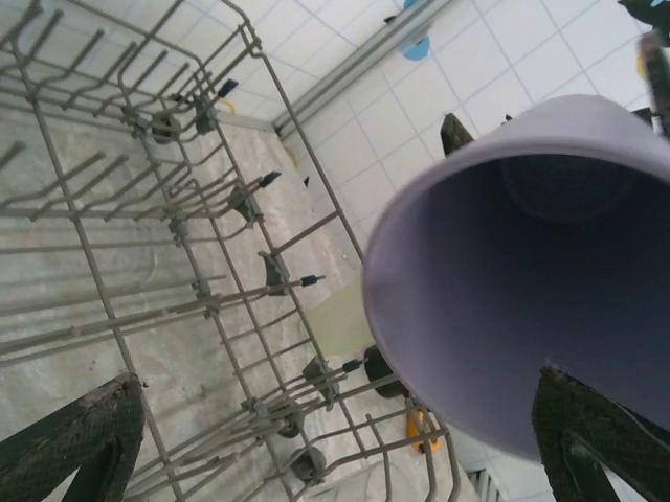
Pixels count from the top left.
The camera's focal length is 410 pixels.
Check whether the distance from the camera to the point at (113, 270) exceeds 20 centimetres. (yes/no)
yes
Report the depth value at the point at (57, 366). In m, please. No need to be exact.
approximately 0.27 metres
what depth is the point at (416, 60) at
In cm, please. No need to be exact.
approximately 68 centimetres
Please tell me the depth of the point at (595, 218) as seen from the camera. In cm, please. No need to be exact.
approximately 19 centimetres
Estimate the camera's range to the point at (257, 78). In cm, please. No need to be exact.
approximately 62 centimetres
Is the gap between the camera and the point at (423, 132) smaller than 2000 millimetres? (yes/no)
yes
